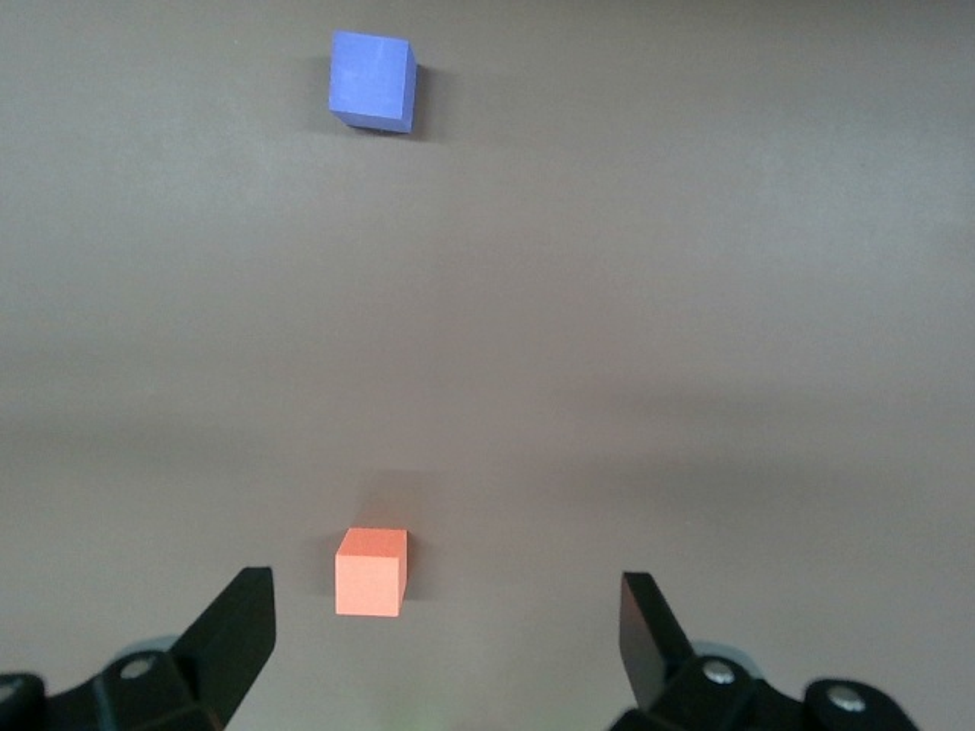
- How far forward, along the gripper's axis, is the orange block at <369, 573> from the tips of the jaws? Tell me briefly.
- Approximately 379 millimetres.
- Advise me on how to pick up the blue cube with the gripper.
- Line the fingers up with two opposite faces of the cube and close them gently before lifting.
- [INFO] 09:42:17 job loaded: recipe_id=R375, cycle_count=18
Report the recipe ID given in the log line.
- The recipe ID in the log line is R375.
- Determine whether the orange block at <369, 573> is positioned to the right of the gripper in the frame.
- No.
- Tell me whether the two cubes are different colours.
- Yes, they are.
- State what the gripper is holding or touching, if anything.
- Nothing.
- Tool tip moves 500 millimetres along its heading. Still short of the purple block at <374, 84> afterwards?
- No.
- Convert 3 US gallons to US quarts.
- 12 US quarts
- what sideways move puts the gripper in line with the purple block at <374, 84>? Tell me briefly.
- It's 80 millimetres to the left.
